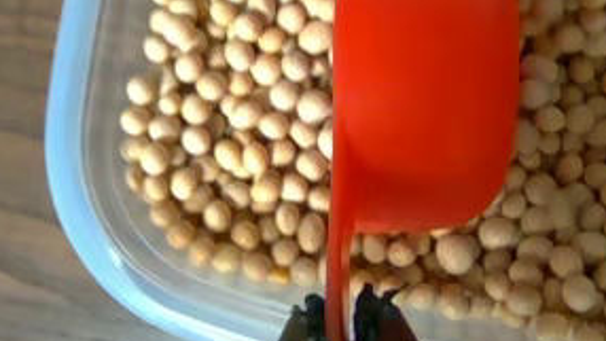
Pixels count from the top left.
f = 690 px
The z-distance from the camera to point (x=475, y=102) is 0.100 m.
The z-distance from the camera to point (x=539, y=198) is 0.141 m.
The z-distance from the camera to point (x=522, y=106) is 0.143 m.
The z-distance from the camera to point (x=435, y=9) is 0.099 m.
